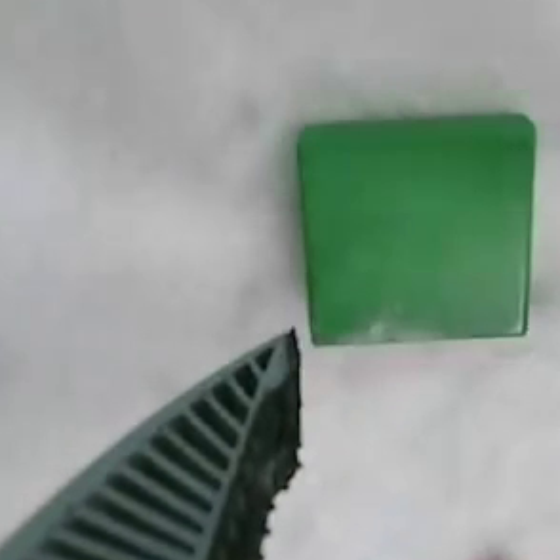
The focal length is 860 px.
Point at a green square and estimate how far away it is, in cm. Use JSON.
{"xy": [416, 202], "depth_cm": 12.9}
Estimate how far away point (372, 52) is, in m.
0.13
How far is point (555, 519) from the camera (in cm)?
16.7
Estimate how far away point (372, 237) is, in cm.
13.1
